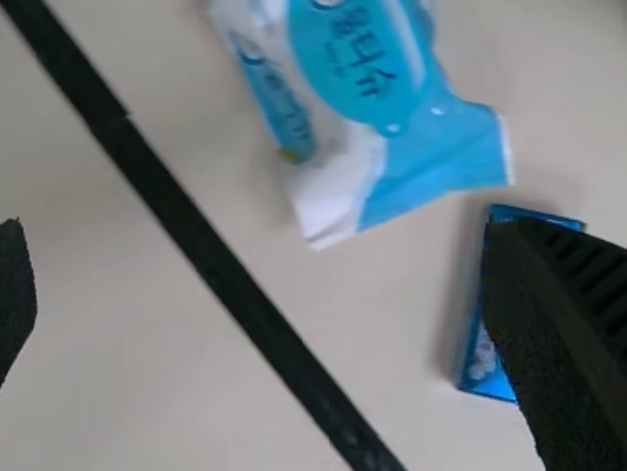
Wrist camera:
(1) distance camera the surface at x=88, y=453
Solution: 0.285 meters
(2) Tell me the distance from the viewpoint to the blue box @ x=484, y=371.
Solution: 0.274 meters
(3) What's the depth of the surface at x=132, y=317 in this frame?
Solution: 0.287 meters
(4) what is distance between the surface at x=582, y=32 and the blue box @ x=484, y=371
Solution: 0.156 meters
